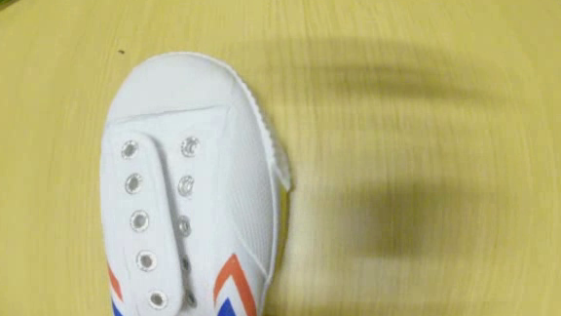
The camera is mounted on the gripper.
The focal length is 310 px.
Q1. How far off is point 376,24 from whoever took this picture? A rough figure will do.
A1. Maybe 20cm.

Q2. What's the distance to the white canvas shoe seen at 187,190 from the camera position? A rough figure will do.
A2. The depth is 12cm.

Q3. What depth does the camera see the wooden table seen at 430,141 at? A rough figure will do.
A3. It's roughly 17cm from the lens.

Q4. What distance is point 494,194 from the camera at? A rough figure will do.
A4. Looks like 16cm.

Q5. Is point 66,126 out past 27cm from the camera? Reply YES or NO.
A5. NO.

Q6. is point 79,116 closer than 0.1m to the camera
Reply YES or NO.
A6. NO.

